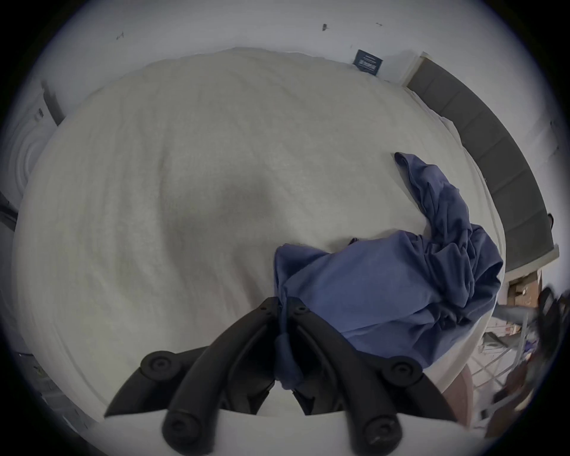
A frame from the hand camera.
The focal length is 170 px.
Which has the lower depth value, the point at <185, 218> or the point at <278, 164>?
Answer:
the point at <185, 218>
Give me the range from the camera to the point at <415, 171>. Round it. Spell it out.
Answer:
twenty-one centimetres
At what distance from the camera does the point at <391, 339> appear? Round it. Spell it out.
Answer:
fourteen centimetres
distance the point at <278, 164> and the point at <391, 339>
Round it. Spell it out.
Answer:
twenty-four centimetres
Can you tell how far the point at <209, 195> is from the camera? Round it. Spell it out.
Answer:
fifteen centimetres
From this vantage point, how far off is the point at <277, 183>? Round it. Spell it out.
Answer:
seventeen centimetres
What's the camera's distance to the point at <148, 249>? Round it. Spell it out.
Answer:
twelve centimetres
